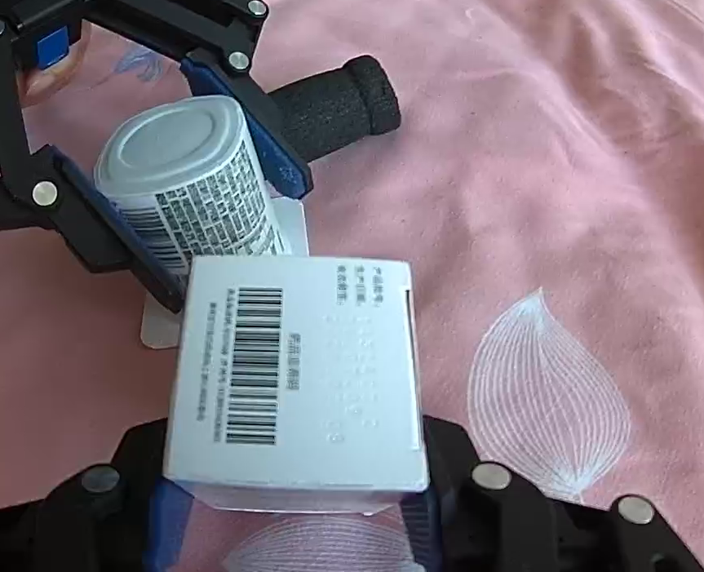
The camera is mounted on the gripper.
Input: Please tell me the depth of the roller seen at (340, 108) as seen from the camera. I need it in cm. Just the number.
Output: 17.1
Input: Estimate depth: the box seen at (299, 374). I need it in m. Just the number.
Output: 0.083
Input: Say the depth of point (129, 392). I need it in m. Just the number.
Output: 0.148
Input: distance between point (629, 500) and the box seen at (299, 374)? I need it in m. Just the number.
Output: 0.063
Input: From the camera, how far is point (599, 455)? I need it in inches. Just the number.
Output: 4.6
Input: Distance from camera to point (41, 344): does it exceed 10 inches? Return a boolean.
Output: False
